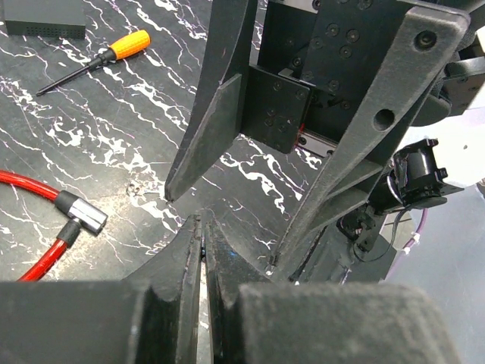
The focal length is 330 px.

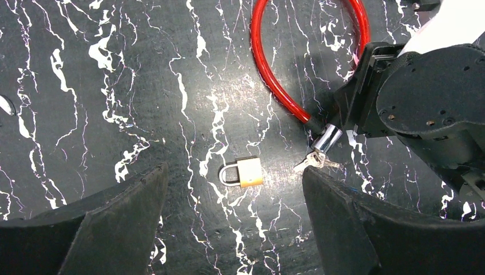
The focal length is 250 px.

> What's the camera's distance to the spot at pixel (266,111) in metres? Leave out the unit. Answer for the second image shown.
0.342
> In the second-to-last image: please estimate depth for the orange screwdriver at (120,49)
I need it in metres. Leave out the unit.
0.455
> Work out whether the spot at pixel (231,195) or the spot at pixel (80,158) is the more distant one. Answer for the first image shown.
spot at pixel (231,195)
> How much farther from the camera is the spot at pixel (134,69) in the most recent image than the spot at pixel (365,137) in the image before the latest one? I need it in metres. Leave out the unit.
0.169
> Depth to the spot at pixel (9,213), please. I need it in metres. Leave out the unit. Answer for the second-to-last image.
0.338
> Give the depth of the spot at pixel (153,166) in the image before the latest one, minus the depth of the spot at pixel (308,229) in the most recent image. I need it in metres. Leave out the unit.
0.077
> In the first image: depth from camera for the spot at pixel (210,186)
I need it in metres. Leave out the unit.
0.466
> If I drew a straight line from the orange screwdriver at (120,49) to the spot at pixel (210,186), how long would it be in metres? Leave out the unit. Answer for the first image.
0.235
